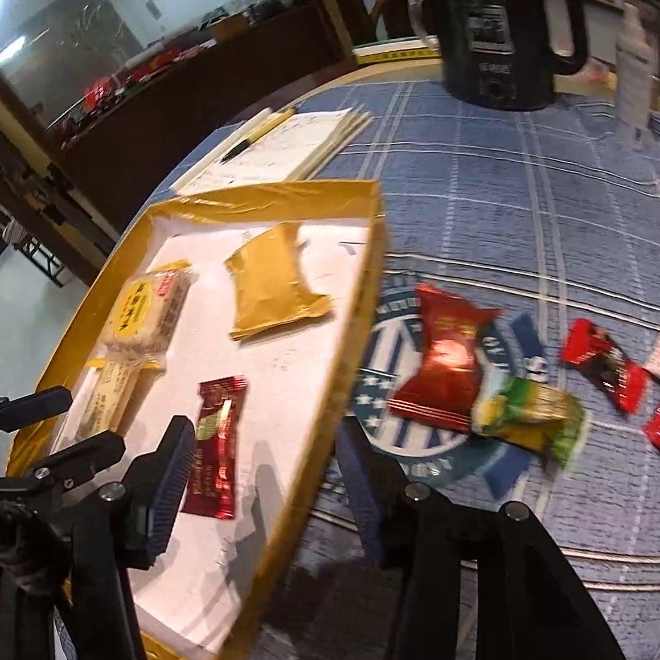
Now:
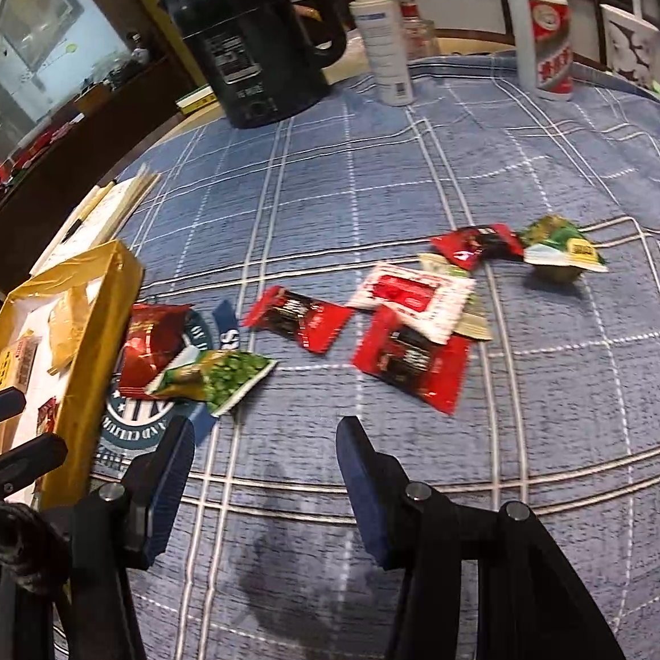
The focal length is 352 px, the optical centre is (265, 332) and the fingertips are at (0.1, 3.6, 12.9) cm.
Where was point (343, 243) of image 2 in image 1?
[631, 292]
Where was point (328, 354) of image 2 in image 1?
[630, 416]
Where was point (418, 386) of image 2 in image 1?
out of view
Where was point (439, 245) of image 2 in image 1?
out of view
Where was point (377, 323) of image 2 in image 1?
out of view
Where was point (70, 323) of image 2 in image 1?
[290, 275]
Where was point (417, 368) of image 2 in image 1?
out of view
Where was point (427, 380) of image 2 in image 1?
out of view
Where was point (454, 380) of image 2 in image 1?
out of view
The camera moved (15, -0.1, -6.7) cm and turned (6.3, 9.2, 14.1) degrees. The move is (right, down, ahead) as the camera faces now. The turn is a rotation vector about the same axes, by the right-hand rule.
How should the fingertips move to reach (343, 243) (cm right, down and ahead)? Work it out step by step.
Same point in image 1: (631, 292)
Lens distortion: too large to triangulate
Depth by eye ~ 24.1 cm
Right of the camera ~ 5.6 cm
Down from the camera ~ -6.4 cm
From the fingertips = (right, down, depth) - fingertips = (5.6, -6.4, 24.1) - (0.1, 3.6, 12.9) = (5.5, -10.0, 11.2) cm
If I closed now, would that point be between the fingertips? no
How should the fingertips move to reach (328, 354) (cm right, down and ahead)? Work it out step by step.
Same point in image 1: (630, 416)
Lens distortion: too large to triangulate
Depth by eye ~ 20.2 cm
Right of the camera = (x - centre x) * depth / focal length = (328 - 265) * 20.2 / 352 = 3.6 cm
Down from the camera = (y - centre y) * depth / focal length = (354 - 332) * 20.2 / 352 = 1.3 cm
From the fingertips = (right, down, depth) - fingertips = (3.6, 1.3, 20.2) - (0.1, 3.6, 12.9) = (3.5, -2.3, 7.3) cm
If I closed now, would that point be between the fingertips? no
